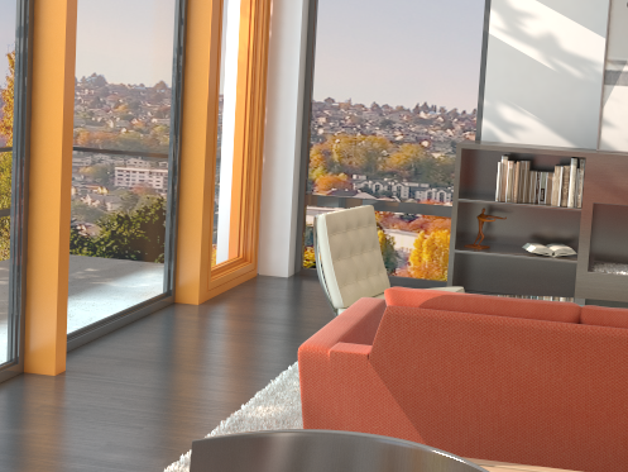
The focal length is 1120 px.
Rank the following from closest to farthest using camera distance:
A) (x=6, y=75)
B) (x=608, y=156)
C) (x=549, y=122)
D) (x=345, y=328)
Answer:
(x=345, y=328), (x=6, y=75), (x=608, y=156), (x=549, y=122)

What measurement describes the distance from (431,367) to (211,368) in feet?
7.96

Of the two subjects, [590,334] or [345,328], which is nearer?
[590,334]

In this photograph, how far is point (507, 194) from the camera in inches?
304

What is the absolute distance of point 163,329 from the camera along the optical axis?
22.2 feet

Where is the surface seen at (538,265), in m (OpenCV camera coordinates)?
(1.67, 0.22, 8.20)

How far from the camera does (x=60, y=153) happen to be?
218 inches

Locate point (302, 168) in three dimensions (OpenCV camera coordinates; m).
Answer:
(-0.08, -0.52, 8.80)

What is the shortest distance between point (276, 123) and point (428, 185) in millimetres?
1264

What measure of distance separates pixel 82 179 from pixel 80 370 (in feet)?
3.49

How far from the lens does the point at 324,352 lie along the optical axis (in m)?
3.79

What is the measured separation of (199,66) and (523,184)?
236 centimetres

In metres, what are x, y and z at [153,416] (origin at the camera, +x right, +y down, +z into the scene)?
(-0.71, 0.80, 5.07)

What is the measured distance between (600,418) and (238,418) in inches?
74.6

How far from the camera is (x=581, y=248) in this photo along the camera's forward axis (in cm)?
759

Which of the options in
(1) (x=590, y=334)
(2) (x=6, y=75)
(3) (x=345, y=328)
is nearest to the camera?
(1) (x=590, y=334)

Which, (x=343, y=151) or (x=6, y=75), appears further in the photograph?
(x=343, y=151)

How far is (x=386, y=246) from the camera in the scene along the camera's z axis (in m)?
8.72

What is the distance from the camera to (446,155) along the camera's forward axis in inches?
335

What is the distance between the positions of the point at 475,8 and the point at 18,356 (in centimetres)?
441

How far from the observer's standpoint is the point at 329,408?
385cm

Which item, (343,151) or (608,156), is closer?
(608,156)

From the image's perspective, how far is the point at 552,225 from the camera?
8.15 m
